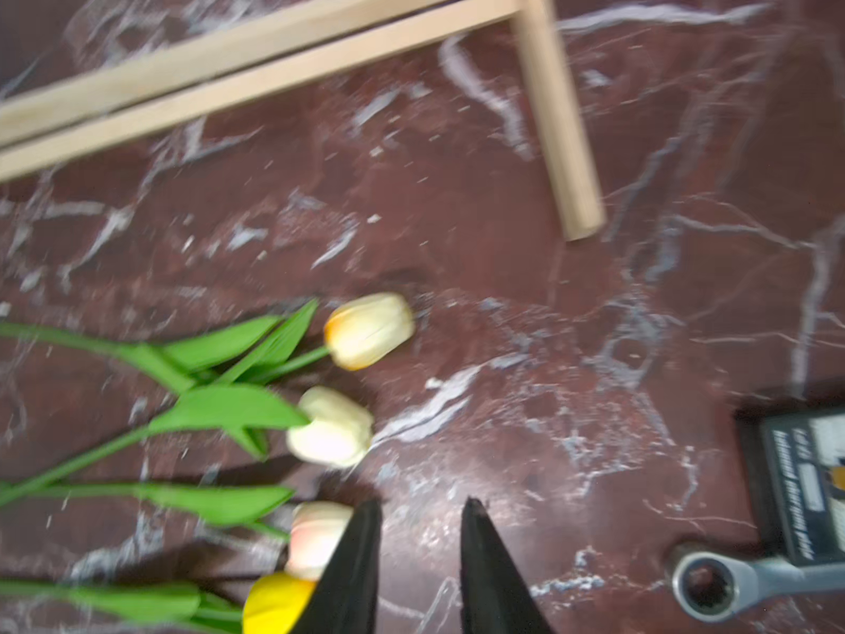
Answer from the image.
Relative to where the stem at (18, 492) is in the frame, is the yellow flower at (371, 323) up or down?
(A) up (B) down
A
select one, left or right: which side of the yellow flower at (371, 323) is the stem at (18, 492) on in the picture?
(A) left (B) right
A
